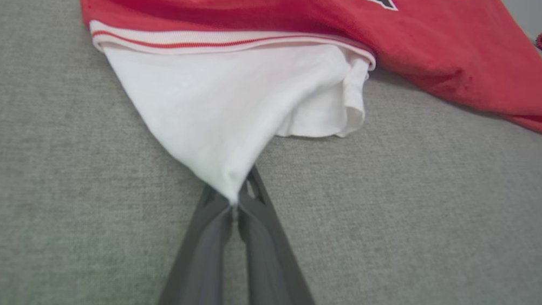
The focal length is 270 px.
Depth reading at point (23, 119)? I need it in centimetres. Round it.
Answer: 9 cm.
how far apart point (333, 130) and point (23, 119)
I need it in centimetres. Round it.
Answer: 14 cm.
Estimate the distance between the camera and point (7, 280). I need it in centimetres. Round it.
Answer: 7 cm.
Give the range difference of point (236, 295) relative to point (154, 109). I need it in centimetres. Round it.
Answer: -2 cm.
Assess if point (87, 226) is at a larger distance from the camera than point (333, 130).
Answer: No.
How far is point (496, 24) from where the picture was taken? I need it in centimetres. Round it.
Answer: 22 cm.
